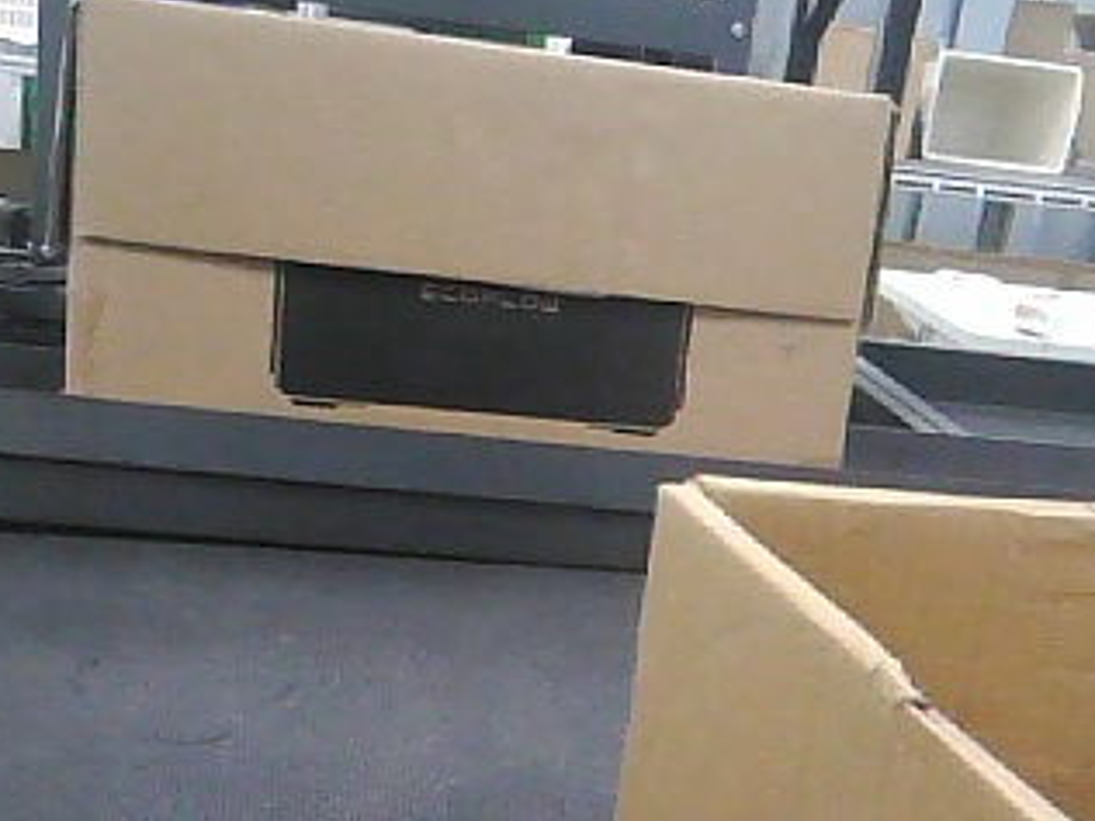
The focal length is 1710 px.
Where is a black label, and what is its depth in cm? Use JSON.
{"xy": [365, 337], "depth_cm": 109.4}
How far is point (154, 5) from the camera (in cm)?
97.7
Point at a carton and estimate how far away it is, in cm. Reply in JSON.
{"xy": [372, 223], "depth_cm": 106.8}
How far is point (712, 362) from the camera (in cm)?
116.5
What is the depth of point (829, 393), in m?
1.189
